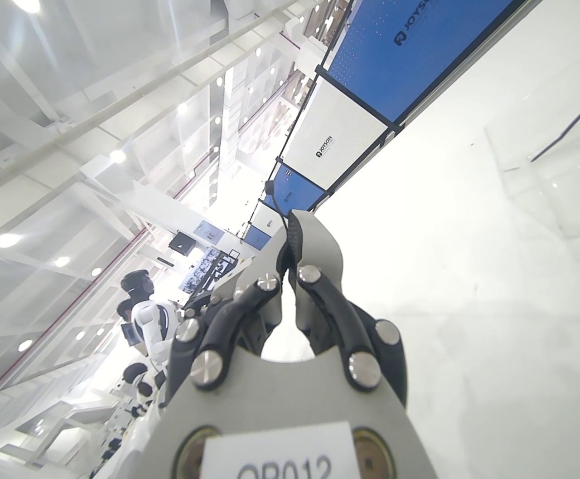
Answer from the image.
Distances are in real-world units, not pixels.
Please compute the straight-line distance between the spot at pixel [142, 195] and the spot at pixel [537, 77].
469 cm
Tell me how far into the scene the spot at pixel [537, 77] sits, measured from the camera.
20 cm
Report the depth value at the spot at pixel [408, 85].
162 cm
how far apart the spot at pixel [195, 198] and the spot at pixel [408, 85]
509 cm
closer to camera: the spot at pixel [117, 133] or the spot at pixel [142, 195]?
The spot at pixel [117, 133]
